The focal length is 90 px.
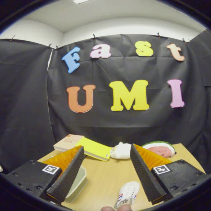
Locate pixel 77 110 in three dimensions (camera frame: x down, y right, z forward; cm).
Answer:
(6.0, -27.5, 89.9)

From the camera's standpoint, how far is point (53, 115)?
3.134 feet

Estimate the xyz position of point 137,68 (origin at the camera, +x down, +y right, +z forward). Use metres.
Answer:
(-0.372, 0.278, 0.744)

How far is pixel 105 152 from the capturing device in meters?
0.61

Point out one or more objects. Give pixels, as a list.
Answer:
- white shoe [128, 193]

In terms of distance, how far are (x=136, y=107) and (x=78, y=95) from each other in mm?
550

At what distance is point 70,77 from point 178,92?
1.07 meters

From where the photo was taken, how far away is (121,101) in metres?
0.80

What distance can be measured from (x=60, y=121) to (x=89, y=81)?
597mm

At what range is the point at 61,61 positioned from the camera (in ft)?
3.11

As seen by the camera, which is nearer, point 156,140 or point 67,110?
point 156,140

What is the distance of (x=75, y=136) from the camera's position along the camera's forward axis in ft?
2.43

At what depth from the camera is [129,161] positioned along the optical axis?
523mm

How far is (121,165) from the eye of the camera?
0.49 m

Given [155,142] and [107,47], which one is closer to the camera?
[155,142]

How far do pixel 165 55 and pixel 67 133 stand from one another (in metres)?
1.41

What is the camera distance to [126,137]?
787 millimetres

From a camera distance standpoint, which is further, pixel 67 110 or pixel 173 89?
pixel 67 110
